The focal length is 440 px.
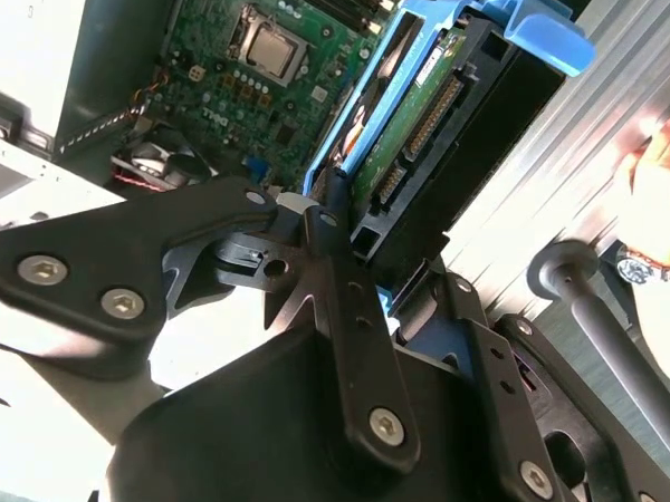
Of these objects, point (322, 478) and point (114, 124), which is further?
point (114, 124)

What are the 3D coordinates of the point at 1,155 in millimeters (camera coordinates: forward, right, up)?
(301, -230, 66)

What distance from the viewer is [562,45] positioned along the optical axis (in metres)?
0.093

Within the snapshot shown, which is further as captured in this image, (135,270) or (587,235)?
(587,235)

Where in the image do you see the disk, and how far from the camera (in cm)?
[422,119], 11.1 cm

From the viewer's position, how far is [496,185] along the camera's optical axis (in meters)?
0.475

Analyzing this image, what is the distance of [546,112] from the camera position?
1.419 feet

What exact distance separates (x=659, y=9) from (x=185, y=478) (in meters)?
0.507

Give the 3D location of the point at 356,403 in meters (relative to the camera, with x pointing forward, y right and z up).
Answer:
(0.067, 0.003, -0.023)

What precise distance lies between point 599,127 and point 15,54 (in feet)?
1.630

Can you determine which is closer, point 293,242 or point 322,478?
point 322,478

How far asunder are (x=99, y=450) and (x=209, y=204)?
5.4 centimetres

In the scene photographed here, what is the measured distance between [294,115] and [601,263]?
1.323 ft

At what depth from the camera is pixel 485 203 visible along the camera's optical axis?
1.596 feet

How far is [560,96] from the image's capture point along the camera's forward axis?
16.68 inches

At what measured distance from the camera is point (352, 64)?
0.402 metres

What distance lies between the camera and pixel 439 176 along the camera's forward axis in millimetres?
114

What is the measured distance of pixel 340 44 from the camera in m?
0.394
